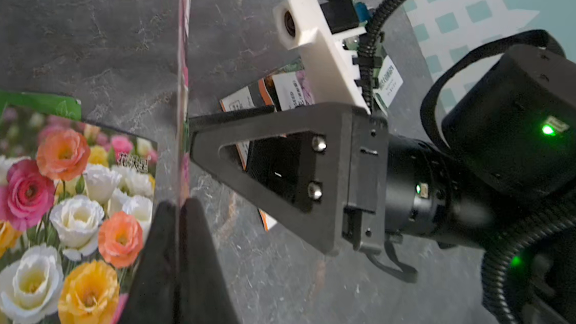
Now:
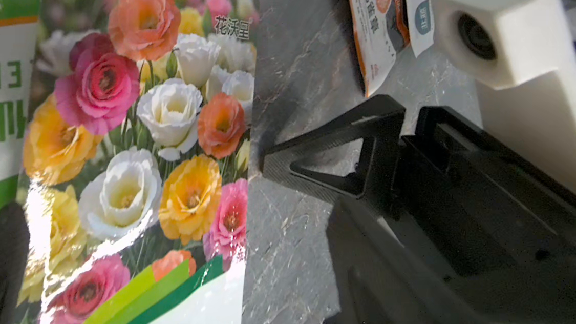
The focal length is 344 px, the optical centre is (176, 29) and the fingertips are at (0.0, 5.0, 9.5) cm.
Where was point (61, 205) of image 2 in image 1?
out of view
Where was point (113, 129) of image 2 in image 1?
[31, 228]
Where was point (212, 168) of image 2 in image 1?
[110, 275]
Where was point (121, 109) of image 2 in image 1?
[38, 214]
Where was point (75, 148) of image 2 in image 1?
[0, 238]
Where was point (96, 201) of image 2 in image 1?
[9, 282]
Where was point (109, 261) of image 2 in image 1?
out of view
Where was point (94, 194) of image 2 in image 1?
[9, 276]
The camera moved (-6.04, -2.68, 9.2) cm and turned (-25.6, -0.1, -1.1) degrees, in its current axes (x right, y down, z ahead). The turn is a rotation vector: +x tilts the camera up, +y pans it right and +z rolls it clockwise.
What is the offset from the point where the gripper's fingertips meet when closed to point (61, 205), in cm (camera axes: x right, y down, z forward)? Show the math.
In image 1: out of view, so can't triangulate
Depth by eye ≈ 12.2 cm
Right of the camera ≈ -4.1 cm
Down from the camera ≈ 5.9 cm
Offset = (right, down, depth) − fingertips = (-4.1, 5.9, 12.2) − (0.0, 5.0, 9.5) = (-4.1, 0.9, 2.7) cm
Between the fingers? no
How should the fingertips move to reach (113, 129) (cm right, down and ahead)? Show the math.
In image 1: (31, 228)
Lens distortion: small, but non-square pixels can throw off triangulation
Depth by eye ≈ 13.5 cm
Right of the camera ≈ -2.5 cm
Down from the camera ≈ 3.7 cm
Offset = (right, down, depth) − fingertips = (-2.5, 3.7, 13.5) − (0.0, 5.0, 9.5) = (-2.5, -1.3, 4.0) cm
Between the fingers? no
